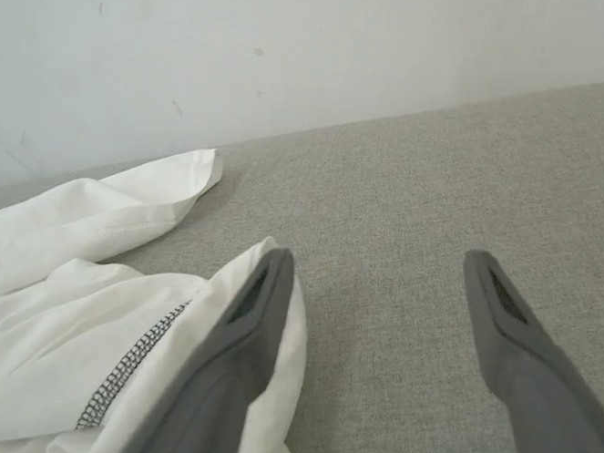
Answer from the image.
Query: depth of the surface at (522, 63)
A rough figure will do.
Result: approx. 18 inches
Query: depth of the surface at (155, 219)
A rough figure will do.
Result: approx. 12 inches
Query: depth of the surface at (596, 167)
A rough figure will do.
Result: approx. 10 inches
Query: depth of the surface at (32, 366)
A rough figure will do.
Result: approx. 8 inches
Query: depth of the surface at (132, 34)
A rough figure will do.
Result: approx. 21 inches
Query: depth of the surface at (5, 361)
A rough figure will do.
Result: approx. 8 inches
